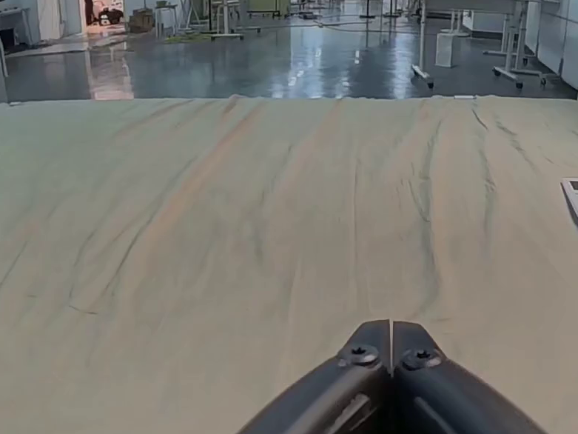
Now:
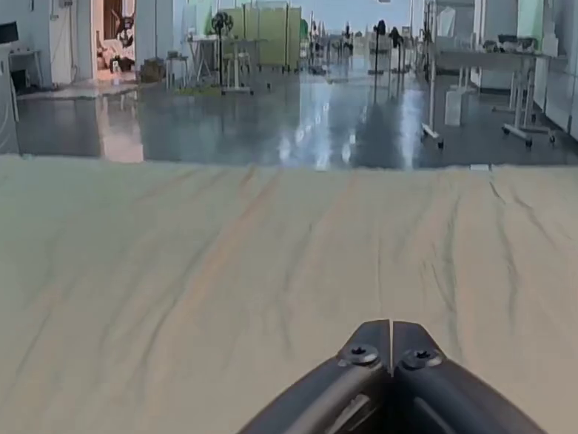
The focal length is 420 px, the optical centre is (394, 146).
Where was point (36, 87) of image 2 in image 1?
[25, 44]
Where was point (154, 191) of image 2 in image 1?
[135, 124]
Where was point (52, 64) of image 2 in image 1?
[41, 21]
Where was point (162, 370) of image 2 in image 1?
[134, 281]
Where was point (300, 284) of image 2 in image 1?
[276, 199]
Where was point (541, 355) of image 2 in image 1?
[515, 267]
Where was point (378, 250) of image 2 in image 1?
[356, 169]
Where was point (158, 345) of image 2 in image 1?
[132, 259]
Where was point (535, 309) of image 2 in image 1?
[511, 224]
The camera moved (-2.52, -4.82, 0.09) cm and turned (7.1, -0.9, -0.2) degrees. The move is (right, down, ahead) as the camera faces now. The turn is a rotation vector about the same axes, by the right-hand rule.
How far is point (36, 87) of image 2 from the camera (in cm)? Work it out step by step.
Match in image 1: (25, 44)
Lens distortion: too large to triangulate
Depth by eye ≈ 544.1 cm
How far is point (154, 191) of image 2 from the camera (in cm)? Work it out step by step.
Match in image 1: (135, 124)
Lens distortion: too large to triangulate
Depth by eye ≈ 84.3 cm
